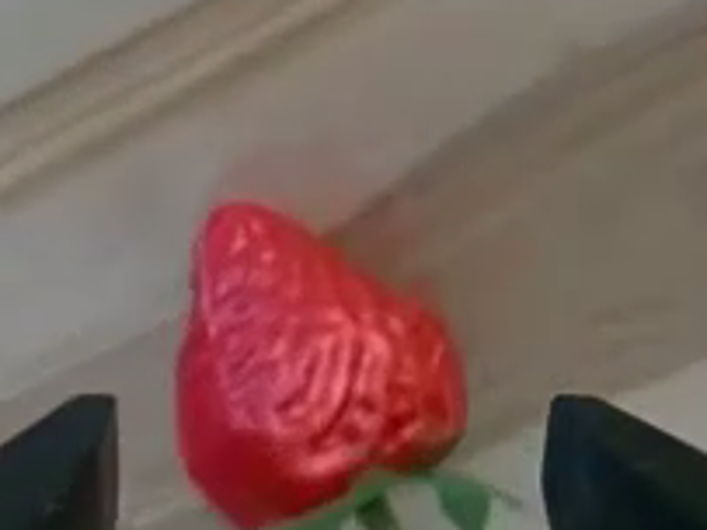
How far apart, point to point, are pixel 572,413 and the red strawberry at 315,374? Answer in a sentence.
Pixel 572,413 and the red strawberry at 315,374 sit about 2.4 cm from each other.
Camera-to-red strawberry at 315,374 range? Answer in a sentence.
The camera depth at the red strawberry at 315,374 is 10.5 cm.
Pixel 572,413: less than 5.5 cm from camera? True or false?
False
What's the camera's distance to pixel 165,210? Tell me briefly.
The depth of pixel 165,210 is 12.8 cm.
